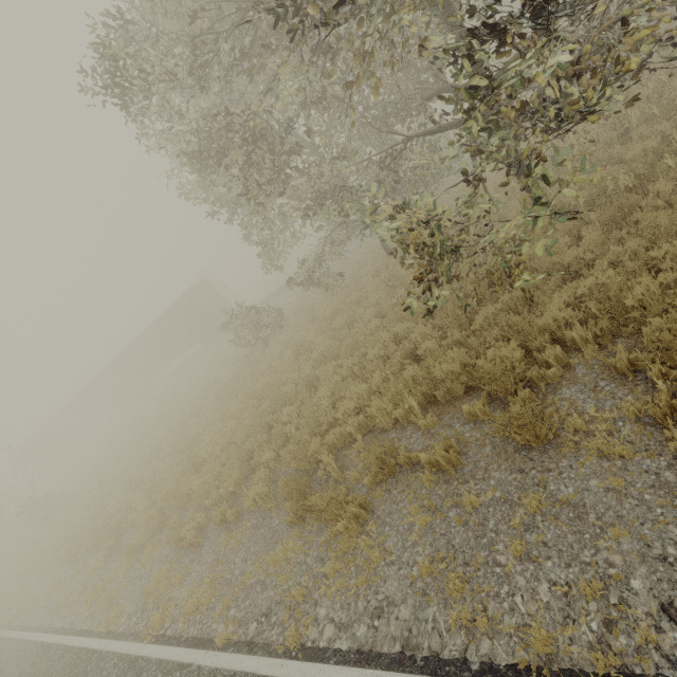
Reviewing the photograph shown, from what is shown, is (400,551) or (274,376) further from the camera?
(274,376)

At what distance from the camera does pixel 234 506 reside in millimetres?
7469

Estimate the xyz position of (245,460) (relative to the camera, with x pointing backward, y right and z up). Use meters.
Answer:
(-8.81, -2.41, -3.18)

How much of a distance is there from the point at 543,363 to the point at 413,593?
360cm

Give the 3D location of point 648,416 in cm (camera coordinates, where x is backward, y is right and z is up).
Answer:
(-367, 337, -84)

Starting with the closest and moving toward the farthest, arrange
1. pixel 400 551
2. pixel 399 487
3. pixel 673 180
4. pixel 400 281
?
pixel 400 551 < pixel 399 487 < pixel 673 180 < pixel 400 281

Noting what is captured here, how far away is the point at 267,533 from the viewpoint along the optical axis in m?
6.43

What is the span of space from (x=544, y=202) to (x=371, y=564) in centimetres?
512

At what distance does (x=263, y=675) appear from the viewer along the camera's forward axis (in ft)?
13.6

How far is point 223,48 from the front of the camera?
6.62 m

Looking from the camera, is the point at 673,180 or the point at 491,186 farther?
the point at 491,186

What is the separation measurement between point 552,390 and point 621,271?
2644mm

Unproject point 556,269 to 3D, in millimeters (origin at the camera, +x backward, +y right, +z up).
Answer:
(-6781, 4376, 1388)

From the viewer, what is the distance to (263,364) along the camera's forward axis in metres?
14.6

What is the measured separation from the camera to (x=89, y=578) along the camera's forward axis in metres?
10.4

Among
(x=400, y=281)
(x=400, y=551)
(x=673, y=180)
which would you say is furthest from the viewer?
(x=400, y=281)

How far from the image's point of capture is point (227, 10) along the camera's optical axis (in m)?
8.40

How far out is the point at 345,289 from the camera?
15.0m

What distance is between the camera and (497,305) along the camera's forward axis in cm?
638

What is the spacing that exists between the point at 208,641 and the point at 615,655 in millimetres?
5418

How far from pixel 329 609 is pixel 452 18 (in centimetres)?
722

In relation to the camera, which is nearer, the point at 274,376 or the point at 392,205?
the point at 392,205
